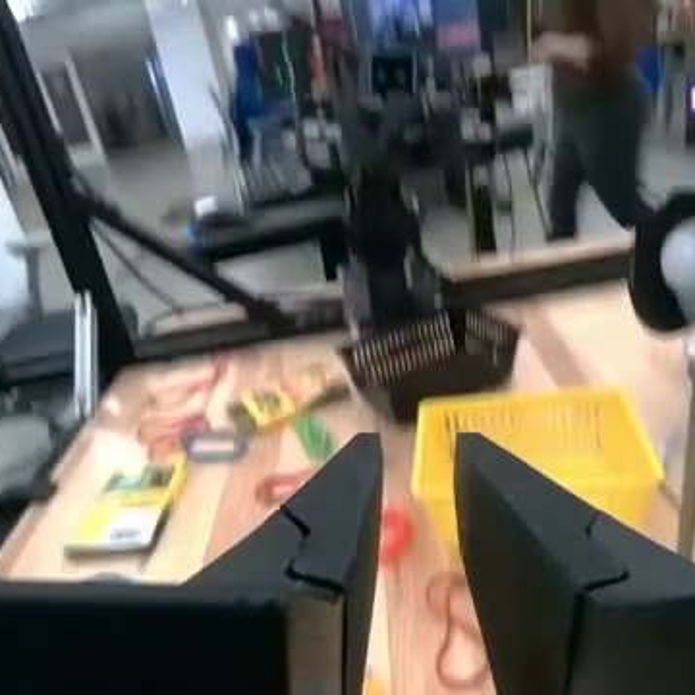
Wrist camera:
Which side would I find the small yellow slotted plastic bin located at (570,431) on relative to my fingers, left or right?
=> Should be right.
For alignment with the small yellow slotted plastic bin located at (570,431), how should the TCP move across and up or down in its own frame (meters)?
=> You'd move 0.152 m right and 0.172 m down.
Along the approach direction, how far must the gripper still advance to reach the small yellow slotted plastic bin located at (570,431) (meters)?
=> Estimated 0.335 m.
